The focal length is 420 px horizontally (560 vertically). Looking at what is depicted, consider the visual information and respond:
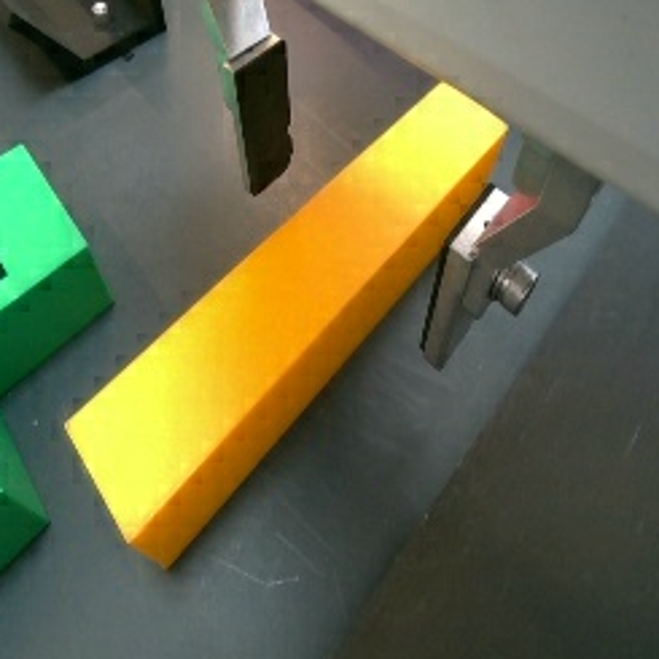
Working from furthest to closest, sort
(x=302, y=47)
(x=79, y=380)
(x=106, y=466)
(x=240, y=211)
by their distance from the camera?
(x=302, y=47) > (x=240, y=211) > (x=79, y=380) > (x=106, y=466)

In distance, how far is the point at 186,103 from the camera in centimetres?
24.9

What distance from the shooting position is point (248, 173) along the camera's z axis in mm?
150

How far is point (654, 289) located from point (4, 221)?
0.857 ft

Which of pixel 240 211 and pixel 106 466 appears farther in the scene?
pixel 240 211

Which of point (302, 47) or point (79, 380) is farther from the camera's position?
point (302, 47)

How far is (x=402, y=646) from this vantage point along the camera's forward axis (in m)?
0.121

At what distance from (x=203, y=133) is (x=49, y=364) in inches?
4.87

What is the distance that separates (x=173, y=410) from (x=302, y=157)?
14.2cm

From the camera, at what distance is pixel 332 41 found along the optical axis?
282 millimetres

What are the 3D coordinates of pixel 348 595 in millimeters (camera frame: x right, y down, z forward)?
(7, 70, 145)

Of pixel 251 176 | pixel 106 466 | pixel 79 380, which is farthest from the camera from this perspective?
pixel 79 380

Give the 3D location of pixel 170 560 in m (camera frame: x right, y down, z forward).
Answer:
(-0.054, 0.059, 0.141)

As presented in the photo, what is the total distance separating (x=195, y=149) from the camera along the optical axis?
0.233m

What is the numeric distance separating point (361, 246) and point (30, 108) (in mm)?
215

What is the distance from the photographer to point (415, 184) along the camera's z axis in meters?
0.177

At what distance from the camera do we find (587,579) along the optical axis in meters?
0.113

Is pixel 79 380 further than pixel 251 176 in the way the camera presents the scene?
Yes

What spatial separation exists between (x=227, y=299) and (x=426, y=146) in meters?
0.103

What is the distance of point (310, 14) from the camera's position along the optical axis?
29.5cm

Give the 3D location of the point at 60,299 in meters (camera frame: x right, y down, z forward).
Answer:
(-0.109, -0.009, 0.167)

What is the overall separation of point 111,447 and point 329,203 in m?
0.103

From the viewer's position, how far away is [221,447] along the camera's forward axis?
12.9 cm
